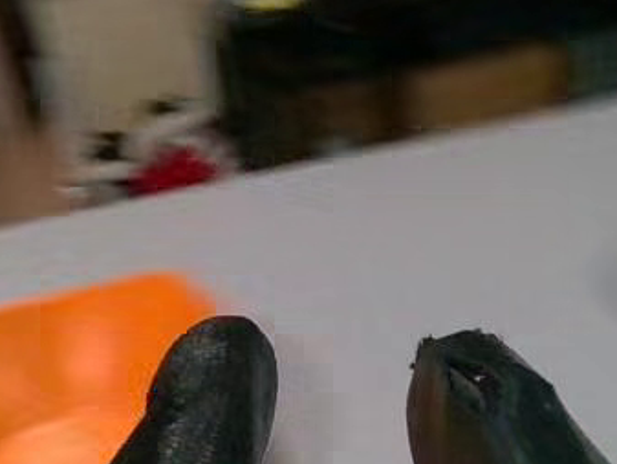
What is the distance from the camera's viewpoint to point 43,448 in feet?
1.134

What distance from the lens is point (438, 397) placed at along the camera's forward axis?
0.278 ft

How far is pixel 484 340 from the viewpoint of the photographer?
8.8 cm

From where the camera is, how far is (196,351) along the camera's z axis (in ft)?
0.271

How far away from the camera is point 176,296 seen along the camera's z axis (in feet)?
1.239

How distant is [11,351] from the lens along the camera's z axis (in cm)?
36.8

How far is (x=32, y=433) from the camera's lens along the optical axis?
0.353 meters
